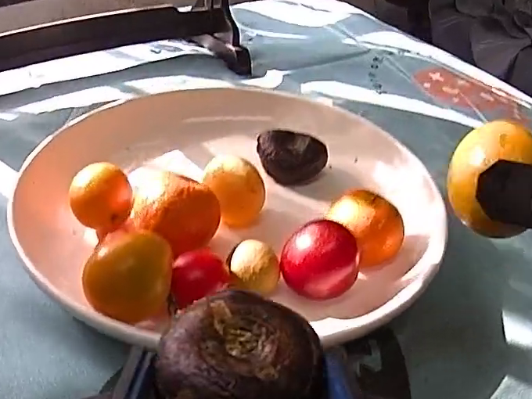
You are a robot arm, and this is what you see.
[request] Which side of the image would the orange fruit at column 128, row 266 move toward on its way to the yellow fruit at column 233, row 177, the left or the right?
A. right
B. left
[reply] A
[request] Given the location of the dark brown fruit at column 237, row 375, what camera-frame translation (left/right, up/down, forward/back) would bring the yellow fruit at column 233, row 177 to it?
A. right: 2 mm, up: 64 mm, back: 165 mm
B. right: 2 mm, down: 64 mm, back: 165 mm
[reply] B
[request] To be placed on the dark brown fruit at column 237, row 375, does the orange fruit at column 128, row 266 have to go down or up in the frame?
A. down
B. up
[reply] A
